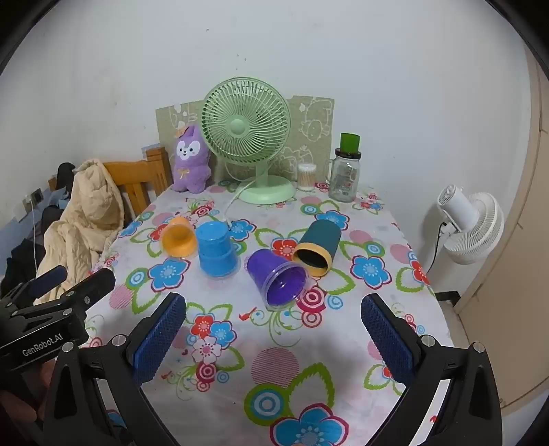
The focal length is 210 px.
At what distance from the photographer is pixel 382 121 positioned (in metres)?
0.536

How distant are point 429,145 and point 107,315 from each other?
994mm

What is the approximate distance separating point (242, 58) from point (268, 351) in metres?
0.715

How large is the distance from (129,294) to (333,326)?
0.345 m

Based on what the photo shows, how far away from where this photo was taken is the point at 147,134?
0.613 meters

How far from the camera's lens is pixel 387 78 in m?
0.447

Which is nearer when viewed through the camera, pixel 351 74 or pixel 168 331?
pixel 168 331

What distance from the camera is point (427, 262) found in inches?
32.97

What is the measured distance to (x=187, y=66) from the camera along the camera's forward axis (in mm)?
473

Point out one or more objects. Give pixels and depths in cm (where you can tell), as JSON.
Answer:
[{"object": "orange cup", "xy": [177, 237], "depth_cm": 40.3}, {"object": "dark green cup", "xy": [317, 248], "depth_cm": 31.9}, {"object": "purple cup", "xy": [276, 278]}, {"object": "glass jar", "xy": [344, 175]}, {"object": "green fan", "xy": [247, 137], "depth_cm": 41.8}, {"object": "blue cup", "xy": [215, 250], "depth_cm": 31.4}]

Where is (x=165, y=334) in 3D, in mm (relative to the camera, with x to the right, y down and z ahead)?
(-51, 47, 83)

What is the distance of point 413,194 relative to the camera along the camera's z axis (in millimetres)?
659

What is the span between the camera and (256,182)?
0.588 metres

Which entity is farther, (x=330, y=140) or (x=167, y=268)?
(x=330, y=140)

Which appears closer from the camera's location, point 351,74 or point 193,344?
point 193,344

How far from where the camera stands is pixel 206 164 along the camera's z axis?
1.998 feet

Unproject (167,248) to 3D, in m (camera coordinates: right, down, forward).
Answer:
(-0.203, 0.026, 0.373)

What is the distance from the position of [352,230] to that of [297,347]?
0.300 m
